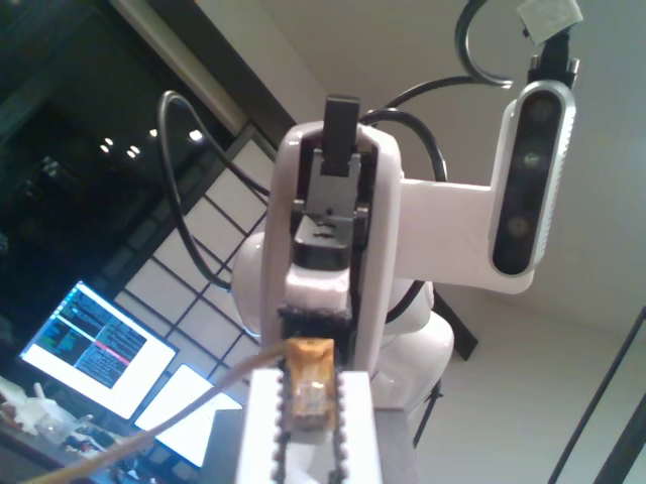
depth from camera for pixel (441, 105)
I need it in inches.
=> 85.4
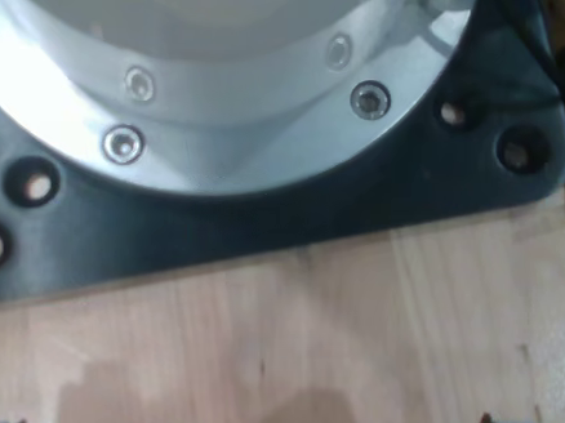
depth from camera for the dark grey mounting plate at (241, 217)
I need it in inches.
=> 6.5
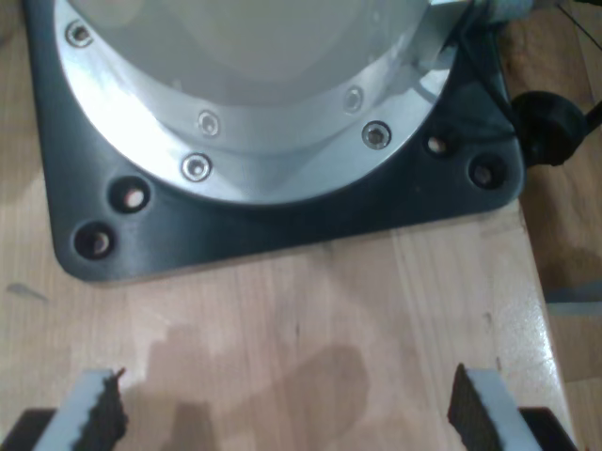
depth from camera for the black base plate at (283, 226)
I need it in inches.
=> 6.5
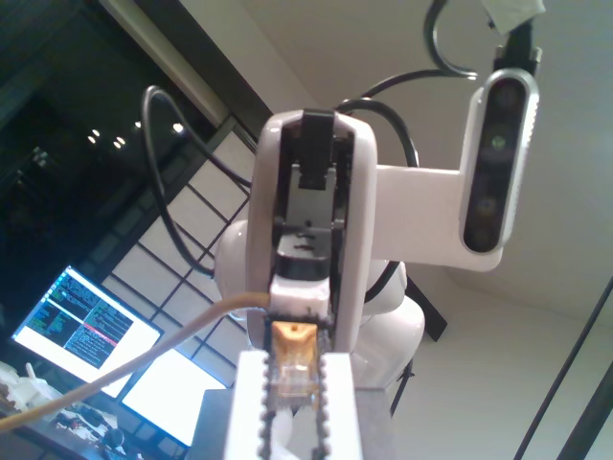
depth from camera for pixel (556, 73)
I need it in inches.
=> 67.9
